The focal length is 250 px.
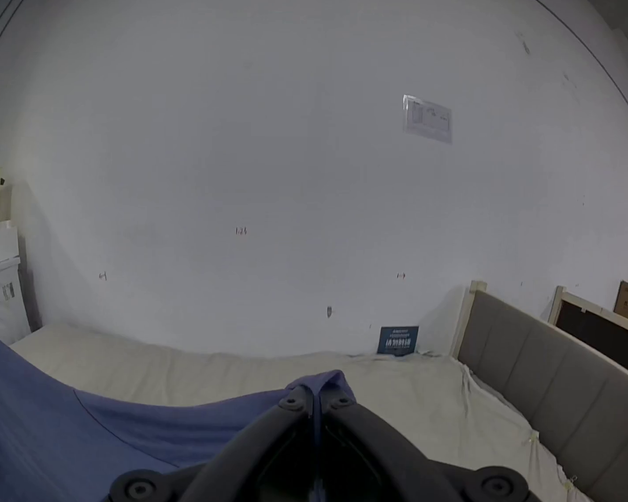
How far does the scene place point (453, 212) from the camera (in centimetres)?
91.5

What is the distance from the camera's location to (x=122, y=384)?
566 millimetres

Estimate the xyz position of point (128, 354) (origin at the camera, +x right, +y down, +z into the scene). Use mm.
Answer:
(-729, 378, 745)

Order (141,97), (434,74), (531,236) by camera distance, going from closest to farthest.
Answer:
(141,97) < (434,74) < (531,236)

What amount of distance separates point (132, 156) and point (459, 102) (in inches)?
53.24

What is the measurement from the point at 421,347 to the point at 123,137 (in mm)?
1564

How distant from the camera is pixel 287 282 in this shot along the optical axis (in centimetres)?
90.6

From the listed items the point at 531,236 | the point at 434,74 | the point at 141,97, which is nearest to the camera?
the point at 141,97

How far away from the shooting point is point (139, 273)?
0.851m

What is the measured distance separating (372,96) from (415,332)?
3.205 feet

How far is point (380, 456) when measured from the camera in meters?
0.050

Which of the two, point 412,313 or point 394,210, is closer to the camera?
point 394,210

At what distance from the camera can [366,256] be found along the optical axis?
91.6cm

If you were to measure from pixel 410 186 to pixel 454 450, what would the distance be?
873mm

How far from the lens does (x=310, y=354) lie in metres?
0.927

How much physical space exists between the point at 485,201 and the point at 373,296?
25.70 inches

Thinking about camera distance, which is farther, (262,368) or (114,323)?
(114,323)

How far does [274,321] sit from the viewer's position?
3.020 ft

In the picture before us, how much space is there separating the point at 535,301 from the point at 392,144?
3.862 ft

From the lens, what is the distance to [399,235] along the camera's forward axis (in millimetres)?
913

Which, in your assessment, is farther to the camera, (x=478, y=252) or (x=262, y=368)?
(x=478, y=252)

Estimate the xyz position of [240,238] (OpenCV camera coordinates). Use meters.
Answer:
(-0.259, -0.047, 0.869)

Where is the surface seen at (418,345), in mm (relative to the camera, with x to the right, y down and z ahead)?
(465, 414, 994)
